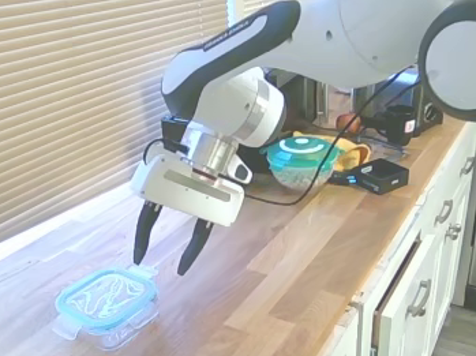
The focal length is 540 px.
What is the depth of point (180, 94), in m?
0.690
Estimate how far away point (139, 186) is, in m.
0.778
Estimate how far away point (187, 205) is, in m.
0.838
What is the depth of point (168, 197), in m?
0.811
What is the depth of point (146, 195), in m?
0.788
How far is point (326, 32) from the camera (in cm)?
55.3
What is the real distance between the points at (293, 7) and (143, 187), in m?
0.342
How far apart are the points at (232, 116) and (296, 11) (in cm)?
18.9
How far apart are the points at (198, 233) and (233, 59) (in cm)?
34.2
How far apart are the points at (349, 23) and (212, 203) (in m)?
0.409
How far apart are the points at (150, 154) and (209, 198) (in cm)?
12.6
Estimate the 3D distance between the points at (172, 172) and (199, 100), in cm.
15.1
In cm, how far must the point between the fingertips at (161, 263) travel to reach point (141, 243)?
5.7
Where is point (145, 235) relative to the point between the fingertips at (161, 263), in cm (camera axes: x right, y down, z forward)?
-1.8, -4.8, -4.4
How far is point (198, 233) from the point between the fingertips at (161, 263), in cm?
7.6
